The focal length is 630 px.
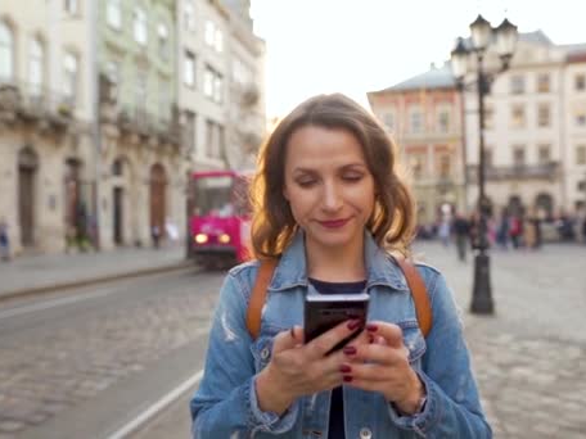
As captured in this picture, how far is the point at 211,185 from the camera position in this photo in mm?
18338

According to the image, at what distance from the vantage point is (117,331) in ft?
26.4

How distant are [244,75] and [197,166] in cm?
1312

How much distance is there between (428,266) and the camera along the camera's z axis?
1.79m

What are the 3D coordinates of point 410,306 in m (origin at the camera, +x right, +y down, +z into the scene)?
(0.32, 0.23, 1.71)

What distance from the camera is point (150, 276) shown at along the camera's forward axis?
16.5 meters

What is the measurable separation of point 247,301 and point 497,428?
3206 mm

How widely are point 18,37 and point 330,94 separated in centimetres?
2361

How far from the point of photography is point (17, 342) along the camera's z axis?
23.9 feet

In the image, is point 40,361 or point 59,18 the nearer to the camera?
point 40,361

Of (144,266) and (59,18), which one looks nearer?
(144,266)

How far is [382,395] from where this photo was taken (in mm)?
1647

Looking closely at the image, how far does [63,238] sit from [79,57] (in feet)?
25.8

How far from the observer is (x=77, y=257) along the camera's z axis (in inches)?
876

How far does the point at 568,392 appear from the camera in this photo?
17.0 feet

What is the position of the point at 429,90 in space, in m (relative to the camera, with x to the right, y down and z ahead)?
(10.43, -9.87, 48.60)

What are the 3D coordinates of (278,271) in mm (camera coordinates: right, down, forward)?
(-42, 145, 1747)

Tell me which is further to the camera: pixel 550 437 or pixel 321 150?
pixel 550 437

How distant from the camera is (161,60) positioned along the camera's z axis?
34.4m

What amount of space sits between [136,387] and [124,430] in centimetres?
120

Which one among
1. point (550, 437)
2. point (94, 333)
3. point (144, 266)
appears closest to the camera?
point (550, 437)

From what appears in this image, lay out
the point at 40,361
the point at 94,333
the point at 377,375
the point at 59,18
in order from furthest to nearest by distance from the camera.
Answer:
the point at 59,18 > the point at 94,333 > the point at 40,361 > the point at 377,375

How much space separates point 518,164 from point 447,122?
725 centimetres
